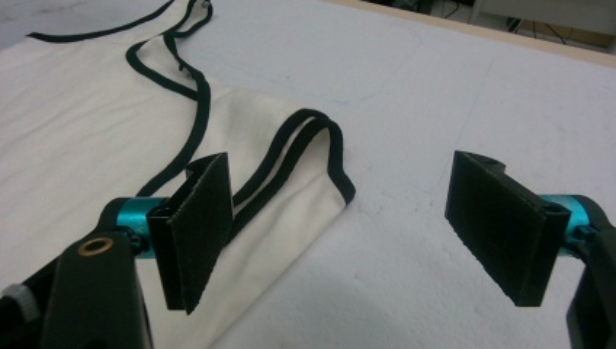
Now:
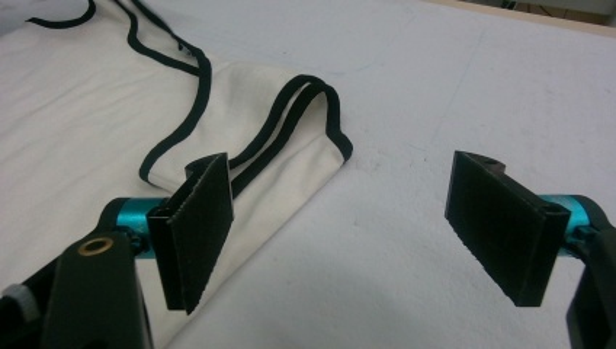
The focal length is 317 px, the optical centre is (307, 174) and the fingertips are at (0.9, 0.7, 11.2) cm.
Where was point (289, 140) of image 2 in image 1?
[288, 179]
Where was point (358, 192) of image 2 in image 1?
[359, 240]
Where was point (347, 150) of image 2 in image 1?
[349, 192]
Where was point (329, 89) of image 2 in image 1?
[332, 125]
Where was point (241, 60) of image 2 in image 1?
[243, 86]
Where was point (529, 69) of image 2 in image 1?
[540, 103]
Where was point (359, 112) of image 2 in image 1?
[363, 147]
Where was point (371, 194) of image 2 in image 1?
[373, 242]
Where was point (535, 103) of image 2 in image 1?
[547, 143]
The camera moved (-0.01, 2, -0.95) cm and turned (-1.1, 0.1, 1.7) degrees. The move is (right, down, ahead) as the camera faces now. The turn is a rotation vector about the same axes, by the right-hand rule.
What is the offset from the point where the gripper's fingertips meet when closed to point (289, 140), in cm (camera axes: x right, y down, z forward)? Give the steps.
Same point in image 1: (288, 179)
Lens distortion: small
Corrected for the turn = (288, 179) rotated by (1.1, -0.1, -1.7) degrees = (288, 173)
Disparity in y = 173 - 140 = 33 px
Pixels from centre = 173 - 174 = -1 px
Depth = (focal length * move down - pixels from centre * move ahead) / disparity = (317 * 2 - (-1) * (-0.95)) / 33 = (634 - 0.95) / 33 = 633.05 / 33 = 19.2 cm
Right of the camera = (x - centre x) * depth / focal length = (289 - 307) * 19.2 / 317 = -1.1 cm
Down from the camera = (y - centre y) * depth / focal length = (140 - 174) * 19.2 / 317 = -2.1 cm
Offset = (right, down, depth) - fingertips = (-1.1, -2.1, 19.2) - (0.9, 0.7, 11.2) = (-2.0, -2.8, 8.0) cm
Between the fingers? no
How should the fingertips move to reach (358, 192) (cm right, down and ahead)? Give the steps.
Same point in image 1: (359, 240)
Lens distortion: small
Corrected for the turn = (359, 240) rotated by (1.1, -0.1, -1.7) degrees = (360, 232)
Disparity in y = 232 - 192 = 40 px
Pixels from centre = 232 - 174 = 58 px
Depth = (focal length * move down - pixels from centre * move ahead) / disparity = (317 * 2 - 58 * (-0.95)) / 40 = (634 - (-55.1)) / 40 = 689.1 / 40 = 17.2 cm
Right of the camera = (x - centre x) * depth / focal length = (358 - 307) * 17.2 / 317 = 2.8 cm
Down from the camera = (y - centre y) * depth / focal length = (192 - 174) * 17.2 / 317 = 1.0 cm
Offset = (right, down, depth) - fingertips = (2.8, 1.0, 17.2) - (0.9, 0.7, 11.2) = (1.9, 0.3, 6.0) cm
Between the fingers? no
